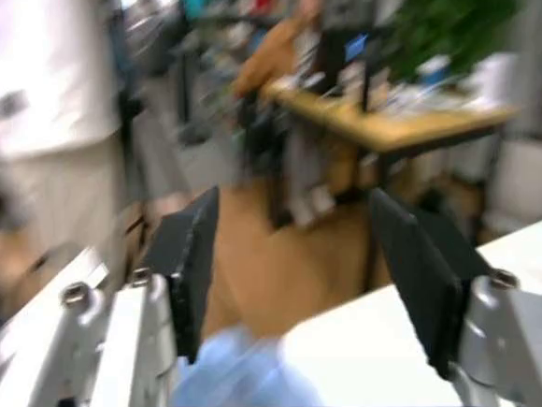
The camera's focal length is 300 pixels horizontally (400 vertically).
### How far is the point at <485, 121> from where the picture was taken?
1.30 m

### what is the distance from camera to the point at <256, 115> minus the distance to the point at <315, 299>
0.37 m

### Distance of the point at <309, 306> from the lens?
1.57 m

